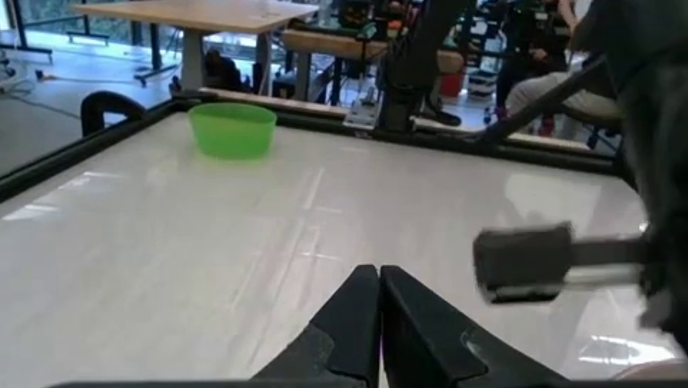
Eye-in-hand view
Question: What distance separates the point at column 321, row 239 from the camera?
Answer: Its depth is about 44.1 centimeters.

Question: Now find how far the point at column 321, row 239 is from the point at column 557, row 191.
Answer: The distance is about 39.2 centimeters.

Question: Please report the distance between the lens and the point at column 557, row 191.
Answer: About 65.9 centimeters from the camera.

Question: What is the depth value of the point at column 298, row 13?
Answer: Approximately 222.3 centimeters.

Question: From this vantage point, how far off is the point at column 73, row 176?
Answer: The point at column 73, row 176 sits about 49.5 centimeters away.

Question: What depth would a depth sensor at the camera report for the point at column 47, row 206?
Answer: Maybe 42.4 centimeters.

